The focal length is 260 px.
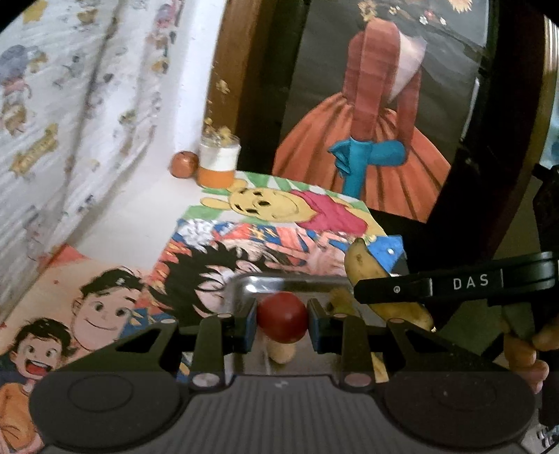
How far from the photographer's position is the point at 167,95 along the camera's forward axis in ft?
1.458

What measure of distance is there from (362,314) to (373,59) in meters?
0.716

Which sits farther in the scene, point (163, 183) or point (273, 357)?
point (163, 183)

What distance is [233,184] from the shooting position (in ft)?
1.781

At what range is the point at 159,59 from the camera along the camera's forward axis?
319mm

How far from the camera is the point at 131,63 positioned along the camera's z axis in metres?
0.258

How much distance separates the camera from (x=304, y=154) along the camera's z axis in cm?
78.0

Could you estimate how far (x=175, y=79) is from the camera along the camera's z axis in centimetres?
44.6

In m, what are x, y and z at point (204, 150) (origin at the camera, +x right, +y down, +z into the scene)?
(-0.152, -0.180, 0.472)

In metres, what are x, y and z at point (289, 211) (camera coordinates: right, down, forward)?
(0.014, -0.059, 0.497)

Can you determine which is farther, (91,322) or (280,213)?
(280,213)

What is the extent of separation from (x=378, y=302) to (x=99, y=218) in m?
0.401

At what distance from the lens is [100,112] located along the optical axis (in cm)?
25.0

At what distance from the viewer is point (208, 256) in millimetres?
340

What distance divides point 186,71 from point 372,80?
0.521m

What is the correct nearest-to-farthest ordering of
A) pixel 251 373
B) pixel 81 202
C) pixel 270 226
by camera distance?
pixel 251 373 → pixel 81 202 → pixel 270 226

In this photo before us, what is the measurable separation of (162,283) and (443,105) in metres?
0.897

